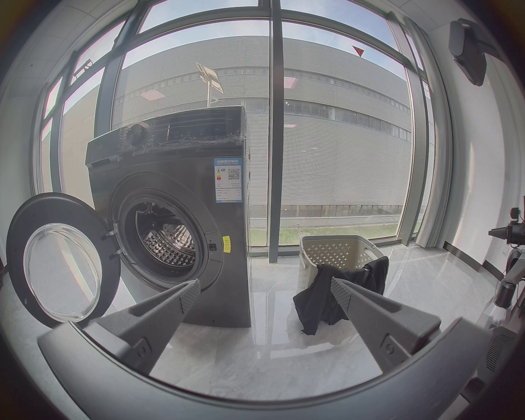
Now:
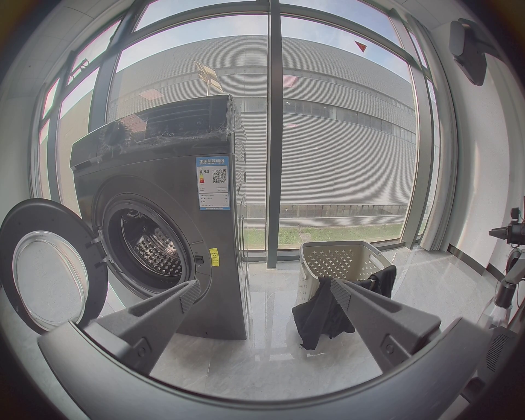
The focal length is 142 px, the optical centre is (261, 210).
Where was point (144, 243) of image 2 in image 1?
[153, 238]
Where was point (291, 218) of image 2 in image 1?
[291, 217]
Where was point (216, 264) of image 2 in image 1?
[228, 251]
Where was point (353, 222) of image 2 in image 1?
[350, 219]
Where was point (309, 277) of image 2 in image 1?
[309, 265]
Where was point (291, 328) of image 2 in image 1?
[291, 318]
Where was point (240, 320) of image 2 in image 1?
[246, 306]
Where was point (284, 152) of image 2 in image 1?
[285, 152]
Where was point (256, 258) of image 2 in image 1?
[258, 253]
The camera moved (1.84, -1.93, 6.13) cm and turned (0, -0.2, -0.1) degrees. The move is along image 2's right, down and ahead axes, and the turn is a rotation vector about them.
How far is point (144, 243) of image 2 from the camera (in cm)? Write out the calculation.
Match in image 1: (153, 238)
Lens distortion: too large to triangulate
Depth by eye ~ 46.1 cm
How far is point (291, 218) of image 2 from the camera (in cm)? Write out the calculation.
Match in image 1: (291, 217)
Lens distortion: small
With the camera's turn undone = (291, 217) rotated by (0, 0.2, 0.1) degrees = (292, 217)
Parallax in x = 292 - 291 = 1 px, too small to triangulate
Depth by eye ~ 104.2 cm
